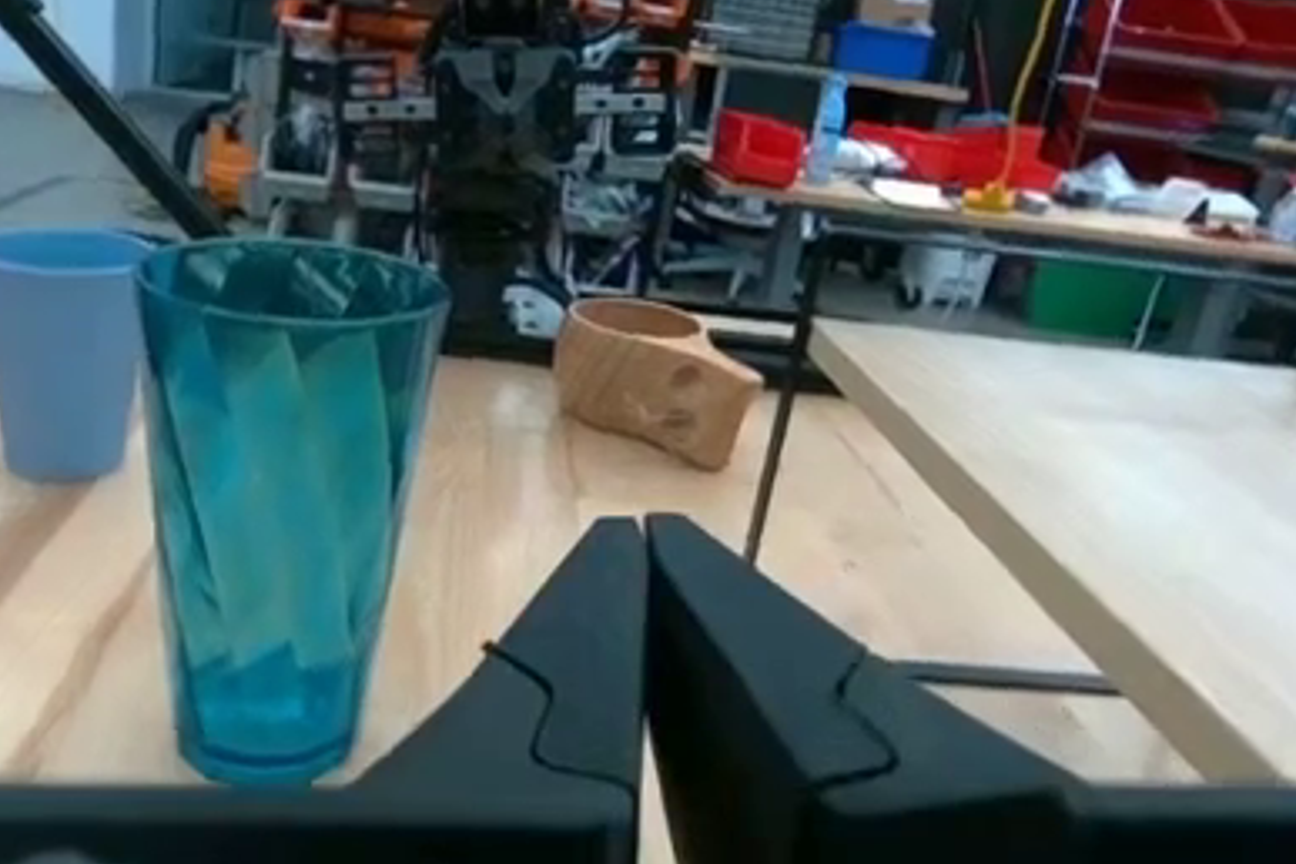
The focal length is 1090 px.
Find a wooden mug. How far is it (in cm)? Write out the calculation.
Position in the image: (648, 383)
Endpoints: (557, 338), (748, 410)
Span in the image = sqrt((748 - 557)^2 + (410 - 338)^2) = 204 px
True span: about 12.4 cm
Depth = focal length * true span / span in the image = 1090 * 12.4 / 204 = 66.3 cm
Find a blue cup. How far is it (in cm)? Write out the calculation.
Position in the image: (82, 390)
Endpoints: (61, 232), (61, 480)
Span in the image = 480 - 232 = 248 px
True span: about 12.2 cm
Depth = focal length * true span / span in the image = 1090 * 12.2 / 248 = 53.6 cm
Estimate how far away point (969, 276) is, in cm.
480.5
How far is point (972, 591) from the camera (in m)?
0.525
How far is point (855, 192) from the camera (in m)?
2.393
